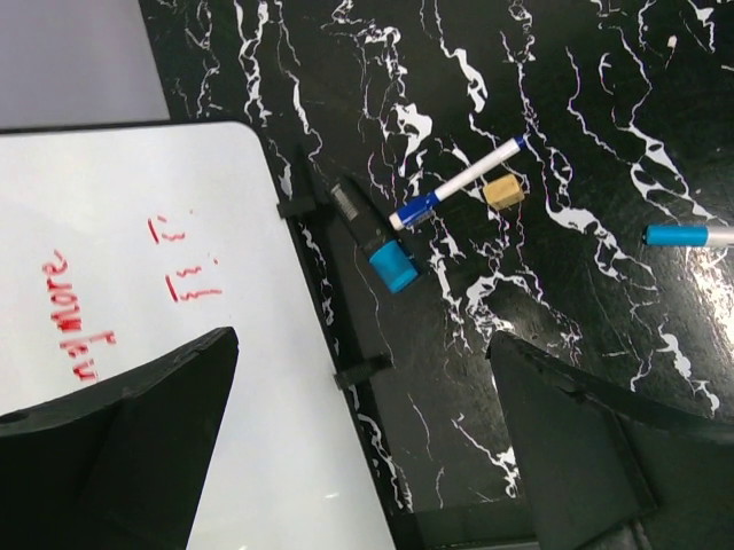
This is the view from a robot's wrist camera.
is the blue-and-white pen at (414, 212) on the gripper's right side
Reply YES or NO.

YES

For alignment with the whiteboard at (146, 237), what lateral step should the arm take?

left 6.2 inches

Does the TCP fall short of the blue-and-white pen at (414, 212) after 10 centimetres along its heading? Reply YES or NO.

YES

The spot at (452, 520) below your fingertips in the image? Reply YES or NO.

YES

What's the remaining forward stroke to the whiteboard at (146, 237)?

about 5.6 inches

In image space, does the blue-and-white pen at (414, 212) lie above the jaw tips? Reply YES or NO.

YES

